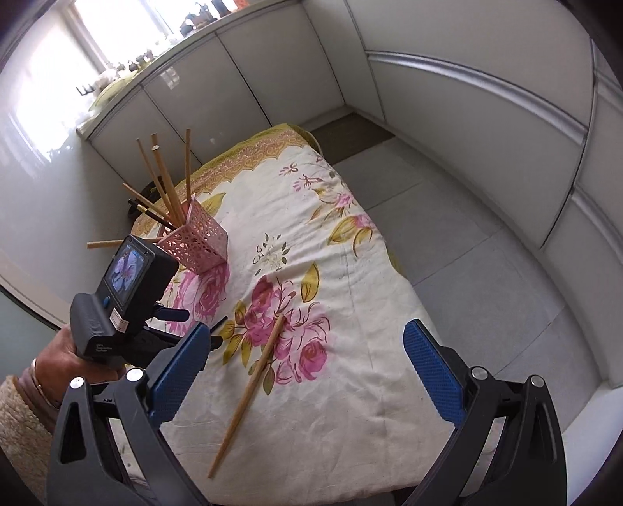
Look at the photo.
The distance from the camera to the surface at column 267, row 430 is 205 mm.
The z-distance from the camera to the surface at column 423, row 335 is 94 mm.
The range from the camera to the surface at column 492, row 348 is 385 mm.
